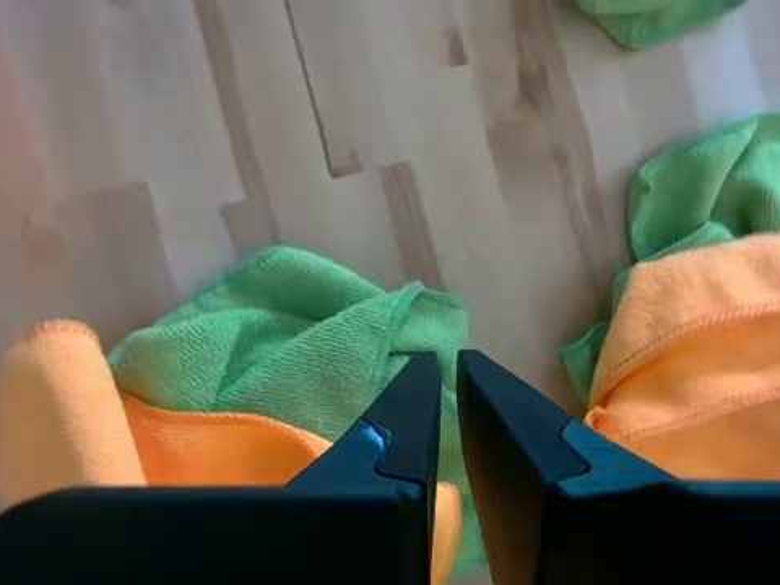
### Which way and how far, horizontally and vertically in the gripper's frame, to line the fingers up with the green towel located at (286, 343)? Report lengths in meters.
In the gripper's own frame, pointing the fingers straight at the green towel located at (286, 343) calls for a shift of 0.064 meters to the left and 0.049 meters down.

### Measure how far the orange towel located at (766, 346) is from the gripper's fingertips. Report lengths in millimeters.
I'd put it at 202 millimeters.

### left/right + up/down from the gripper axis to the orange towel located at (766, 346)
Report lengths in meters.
Move the gripper 0.153 meters to the right and 0.053 meters down.

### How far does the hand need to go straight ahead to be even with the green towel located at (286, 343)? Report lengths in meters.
0.114 meters or so.

